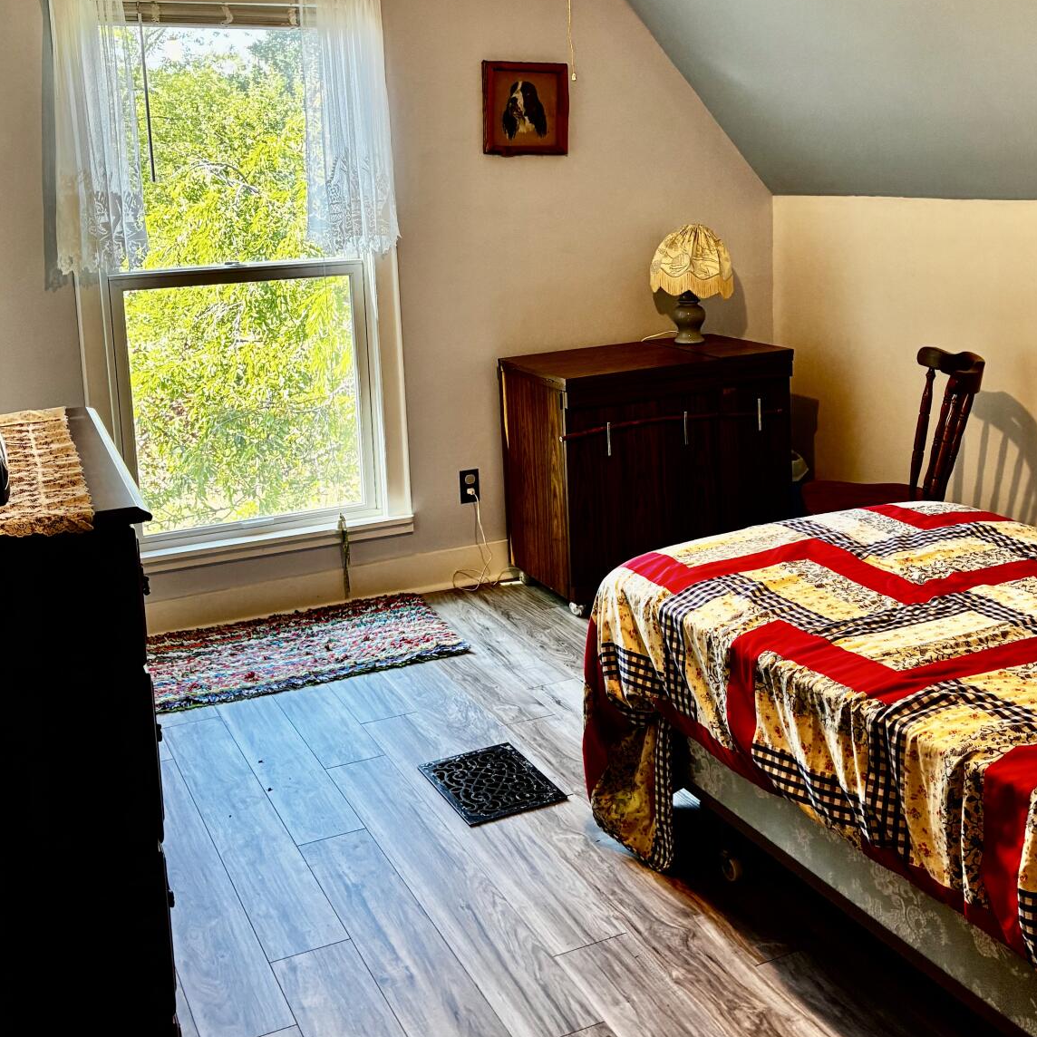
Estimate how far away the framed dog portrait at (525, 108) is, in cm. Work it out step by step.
Opposite edges: (523, 62), (523, 155)
True span: about 31.6 cm
Apparent span = 155 - 62 = 93 px
Focal length: about 1360 px
Distance from the camera = focal length * true span / apparent span = 1360 * 31.6 / 93 = 462.1 cm
